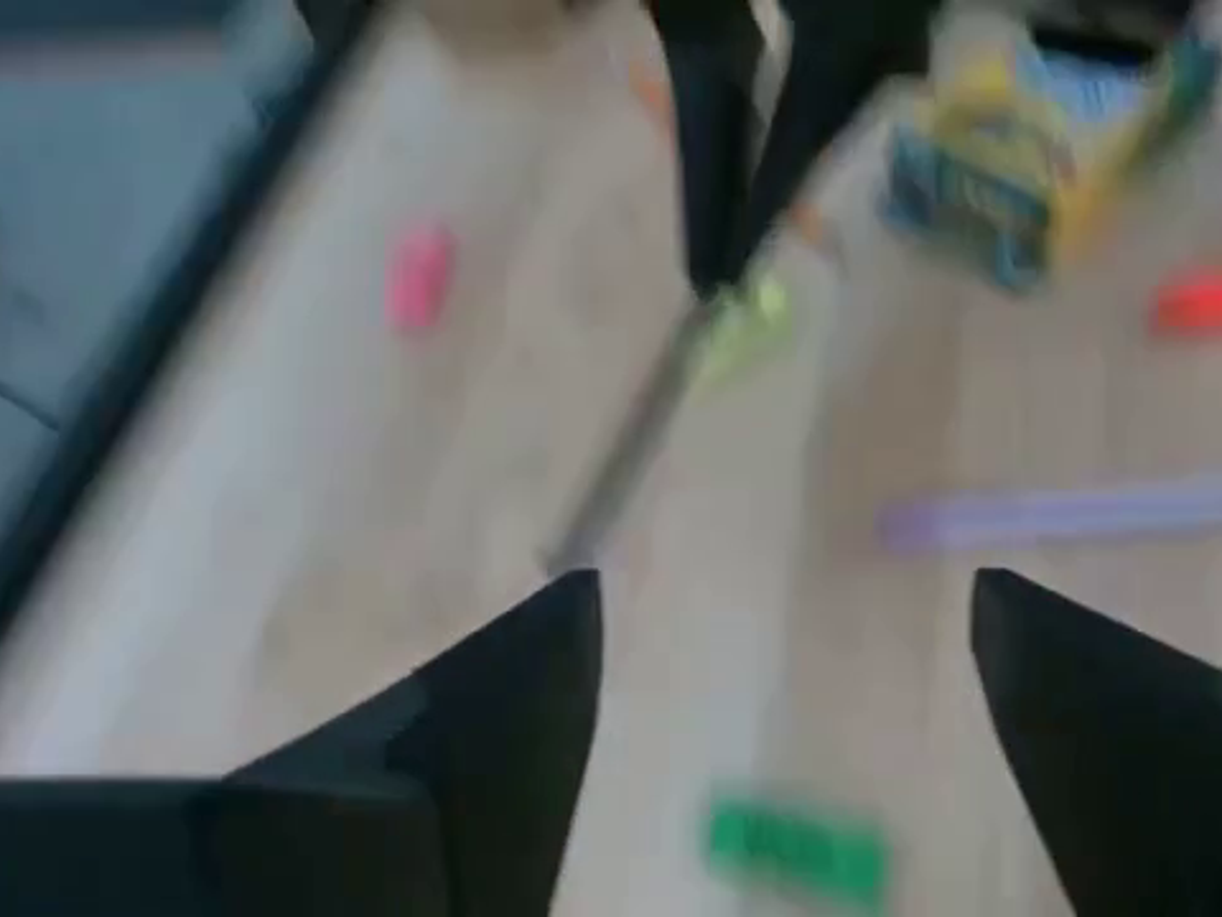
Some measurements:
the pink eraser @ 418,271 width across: 1.1 in.
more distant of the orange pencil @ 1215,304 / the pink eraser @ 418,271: The pink eraser.
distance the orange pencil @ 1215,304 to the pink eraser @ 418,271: 12.2 in.
